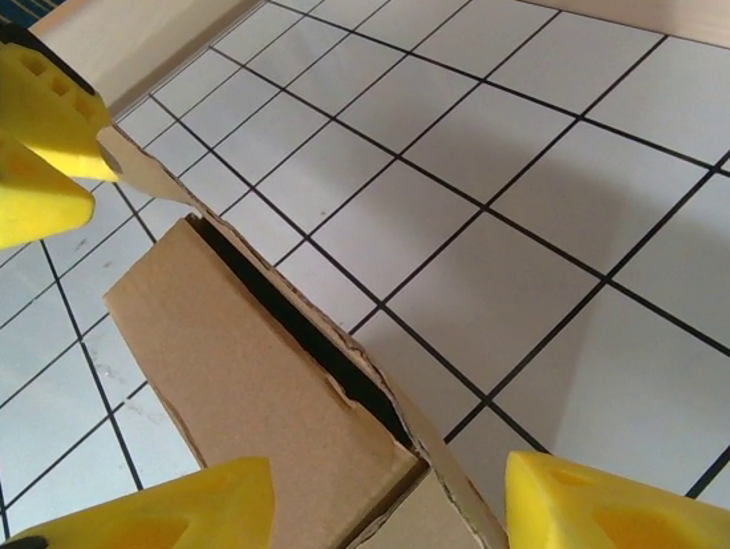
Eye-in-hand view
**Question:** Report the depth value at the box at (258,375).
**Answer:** 0.161 m

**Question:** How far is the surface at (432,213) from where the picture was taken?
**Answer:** 0.384 m

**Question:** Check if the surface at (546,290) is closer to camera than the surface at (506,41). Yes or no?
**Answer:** yes

